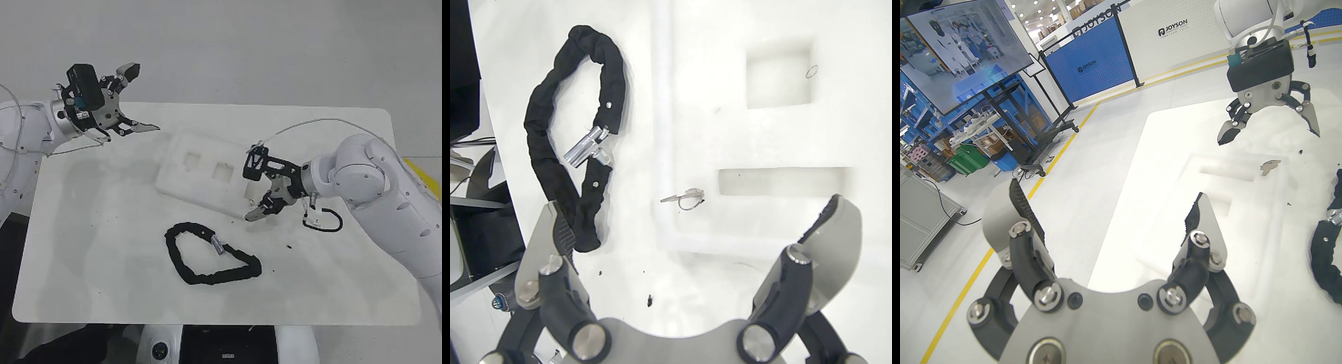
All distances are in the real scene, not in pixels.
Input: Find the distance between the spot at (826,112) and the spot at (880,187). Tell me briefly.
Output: Looks like 6.4 centimeters.
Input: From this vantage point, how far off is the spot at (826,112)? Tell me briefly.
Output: Maybe 15.3 centimeters.
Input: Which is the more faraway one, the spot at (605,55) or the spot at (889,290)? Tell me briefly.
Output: Looks like the spot at (605,55).
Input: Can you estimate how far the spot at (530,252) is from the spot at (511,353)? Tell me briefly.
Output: Estimated: 3.5 centimeters.
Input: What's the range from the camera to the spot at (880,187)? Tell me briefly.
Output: I'd say 14.2 centimeters.
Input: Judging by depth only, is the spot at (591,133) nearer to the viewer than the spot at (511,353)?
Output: no
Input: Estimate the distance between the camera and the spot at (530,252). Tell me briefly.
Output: 9.0 centimeters from the camera.
